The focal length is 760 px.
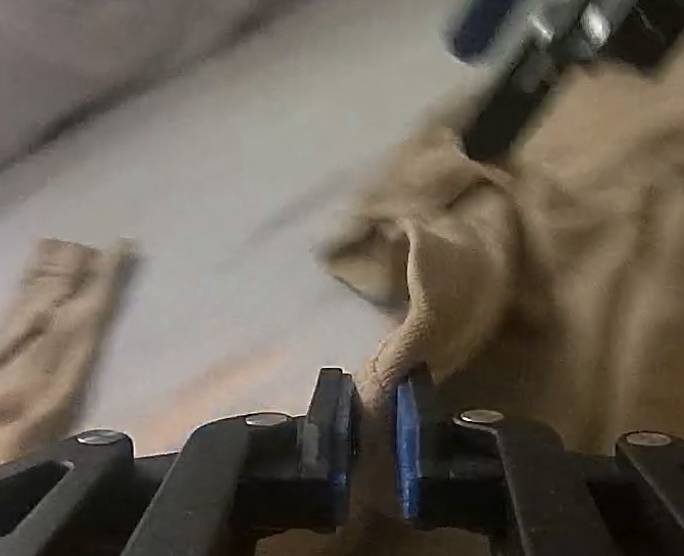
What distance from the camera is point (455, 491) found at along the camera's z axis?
97 millimetres

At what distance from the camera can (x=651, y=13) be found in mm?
134

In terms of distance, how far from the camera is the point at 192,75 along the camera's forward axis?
0.599 metres

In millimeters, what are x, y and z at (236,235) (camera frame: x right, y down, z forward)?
(-48, -19, 348)

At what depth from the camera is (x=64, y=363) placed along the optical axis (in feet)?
1.016

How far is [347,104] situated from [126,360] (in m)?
0.210

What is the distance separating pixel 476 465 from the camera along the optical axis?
9.9 cm

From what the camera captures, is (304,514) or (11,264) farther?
(11,264)

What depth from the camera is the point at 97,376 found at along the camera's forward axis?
0.295m

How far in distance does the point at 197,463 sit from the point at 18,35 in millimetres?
567

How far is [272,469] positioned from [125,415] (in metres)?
0.183

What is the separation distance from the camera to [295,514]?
0.097m

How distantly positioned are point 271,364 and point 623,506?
0.183 metres

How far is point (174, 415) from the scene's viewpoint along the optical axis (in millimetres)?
255

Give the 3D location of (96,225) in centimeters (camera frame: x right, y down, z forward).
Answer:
(-14.1, -2.8, 42.1)

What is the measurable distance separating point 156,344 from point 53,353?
59 mm

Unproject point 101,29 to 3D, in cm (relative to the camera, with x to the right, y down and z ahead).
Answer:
(-20.5, -20.6, 59.7)

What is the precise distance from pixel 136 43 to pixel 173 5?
0.051 metres

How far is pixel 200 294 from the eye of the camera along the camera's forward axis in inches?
12.43
